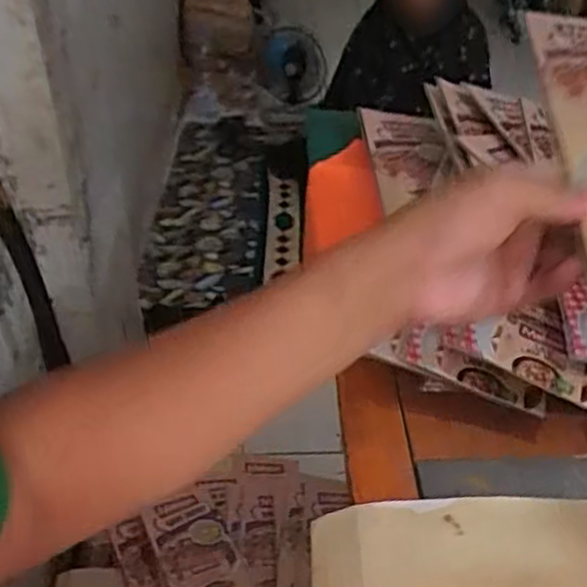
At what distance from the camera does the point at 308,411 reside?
5.389ft

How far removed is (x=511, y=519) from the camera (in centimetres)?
49.5

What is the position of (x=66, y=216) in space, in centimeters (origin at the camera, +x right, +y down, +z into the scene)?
(-35.3, -11.3, 131.6)

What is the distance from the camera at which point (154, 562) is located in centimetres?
122.0

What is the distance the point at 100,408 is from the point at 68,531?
0.077m

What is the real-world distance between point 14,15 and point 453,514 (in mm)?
894

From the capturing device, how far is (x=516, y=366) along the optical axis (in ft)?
1.755

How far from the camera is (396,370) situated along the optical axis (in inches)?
22.80

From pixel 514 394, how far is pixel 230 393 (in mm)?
248

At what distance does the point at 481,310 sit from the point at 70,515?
26.6 cm

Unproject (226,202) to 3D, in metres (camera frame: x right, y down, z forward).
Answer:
(-0.228, -0.320, 2.921)

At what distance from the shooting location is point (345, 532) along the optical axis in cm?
49.4

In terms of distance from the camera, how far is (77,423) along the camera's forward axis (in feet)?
1.426

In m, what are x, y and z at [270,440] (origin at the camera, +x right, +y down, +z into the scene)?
(-0.050, 0.337, 1.667)

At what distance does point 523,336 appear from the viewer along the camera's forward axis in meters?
0.570

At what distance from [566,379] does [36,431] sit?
0.371 meters

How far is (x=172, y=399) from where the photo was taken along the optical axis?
1.426 feet
